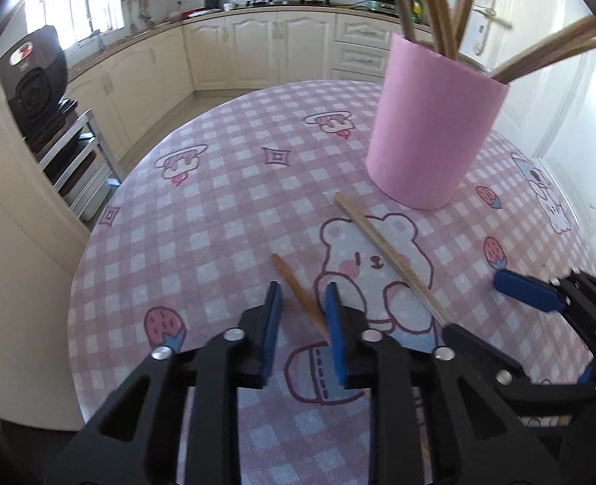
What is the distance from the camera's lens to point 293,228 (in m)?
0.151

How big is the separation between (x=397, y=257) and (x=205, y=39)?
2087mm

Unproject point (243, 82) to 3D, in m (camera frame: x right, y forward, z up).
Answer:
(-0.453, 1.611, 1.284)

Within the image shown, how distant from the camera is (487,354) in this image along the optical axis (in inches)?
3.01

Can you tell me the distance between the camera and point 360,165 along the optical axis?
0.185 m

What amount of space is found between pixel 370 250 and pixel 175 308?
12.0 centimetres

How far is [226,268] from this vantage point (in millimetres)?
136

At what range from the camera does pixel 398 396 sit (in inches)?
1.98

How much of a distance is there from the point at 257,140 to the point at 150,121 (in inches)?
68.00

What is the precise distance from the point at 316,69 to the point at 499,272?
5.932 feet

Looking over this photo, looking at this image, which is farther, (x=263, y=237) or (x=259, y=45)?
(x=259, y=45)

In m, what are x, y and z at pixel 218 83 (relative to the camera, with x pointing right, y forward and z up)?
(-0.683, 1.631, 1.328)

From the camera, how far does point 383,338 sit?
0.248ft

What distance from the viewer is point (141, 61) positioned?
3.253 ft

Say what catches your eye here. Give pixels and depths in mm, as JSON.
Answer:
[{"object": "darker chopstick", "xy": [297, 290], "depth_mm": 129}]

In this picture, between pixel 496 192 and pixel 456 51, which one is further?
pixel 496 192

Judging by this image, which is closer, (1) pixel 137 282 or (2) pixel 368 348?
(2) pixel 368 348

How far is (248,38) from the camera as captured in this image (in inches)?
49.51
